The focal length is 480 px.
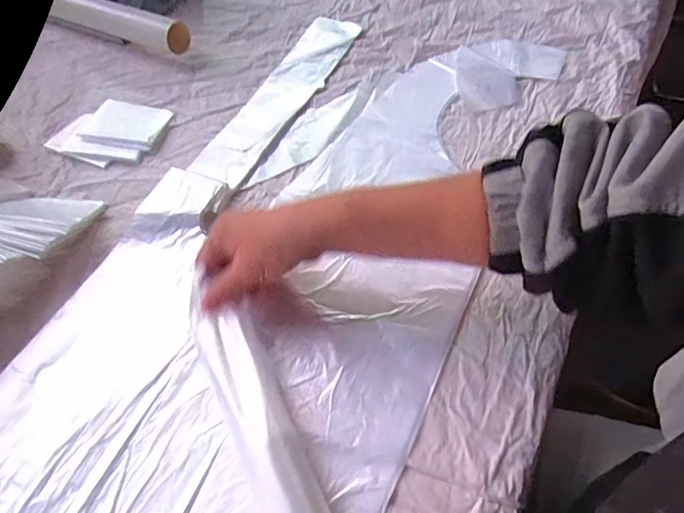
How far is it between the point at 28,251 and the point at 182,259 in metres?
0.124

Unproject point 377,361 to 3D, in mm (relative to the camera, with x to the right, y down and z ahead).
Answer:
(28, 81, 373)

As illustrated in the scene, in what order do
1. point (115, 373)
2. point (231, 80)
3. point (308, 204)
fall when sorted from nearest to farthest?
point (308, 204) → point (115, 373) → point (231, 80)

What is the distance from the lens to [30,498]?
32.7cm

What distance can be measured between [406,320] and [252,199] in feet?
0.646

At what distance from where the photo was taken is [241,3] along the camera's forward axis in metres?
0.675

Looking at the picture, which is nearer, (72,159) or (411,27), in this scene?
(72,159)

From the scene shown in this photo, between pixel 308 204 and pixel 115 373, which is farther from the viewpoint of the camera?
pixel 115 373

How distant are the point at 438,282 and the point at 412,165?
13.5 cm

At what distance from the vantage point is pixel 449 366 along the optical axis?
36.8 centimetres

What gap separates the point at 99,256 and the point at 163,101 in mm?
223

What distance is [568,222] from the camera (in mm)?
280

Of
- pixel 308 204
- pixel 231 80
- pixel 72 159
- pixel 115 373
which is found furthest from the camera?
pixel 231 80

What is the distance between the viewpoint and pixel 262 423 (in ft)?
1.049

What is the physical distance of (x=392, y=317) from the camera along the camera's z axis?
0.392 metres

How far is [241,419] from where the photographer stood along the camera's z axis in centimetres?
31.8

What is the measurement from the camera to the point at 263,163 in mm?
501

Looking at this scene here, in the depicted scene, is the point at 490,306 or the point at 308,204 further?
the point at 490,306

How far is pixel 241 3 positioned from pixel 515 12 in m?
0.369

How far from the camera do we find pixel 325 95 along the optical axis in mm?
555

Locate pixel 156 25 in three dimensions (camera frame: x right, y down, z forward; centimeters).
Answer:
(-22.9, -28.5, 59.4)

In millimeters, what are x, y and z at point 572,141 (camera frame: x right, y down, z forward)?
(136, -68, 285)

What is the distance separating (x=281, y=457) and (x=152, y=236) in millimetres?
243
